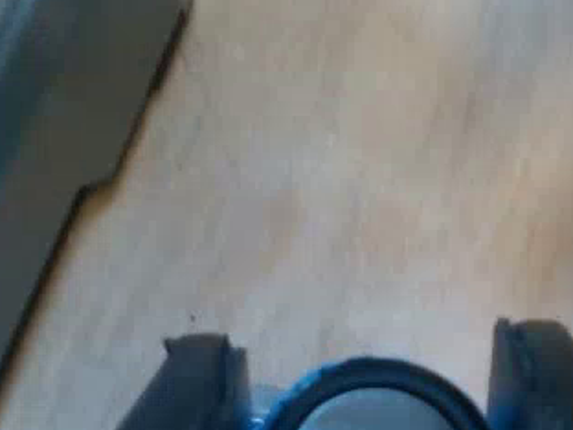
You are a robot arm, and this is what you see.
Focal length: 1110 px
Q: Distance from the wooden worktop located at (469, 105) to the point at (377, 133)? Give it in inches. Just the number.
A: 1.1
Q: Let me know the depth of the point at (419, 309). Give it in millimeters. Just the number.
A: 283
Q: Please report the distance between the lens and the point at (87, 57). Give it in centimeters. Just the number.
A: 27.9
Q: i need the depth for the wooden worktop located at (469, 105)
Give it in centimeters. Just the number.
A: 30.9
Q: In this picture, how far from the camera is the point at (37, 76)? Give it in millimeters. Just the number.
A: 266
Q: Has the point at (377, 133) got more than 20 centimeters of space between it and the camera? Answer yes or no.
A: Yes.
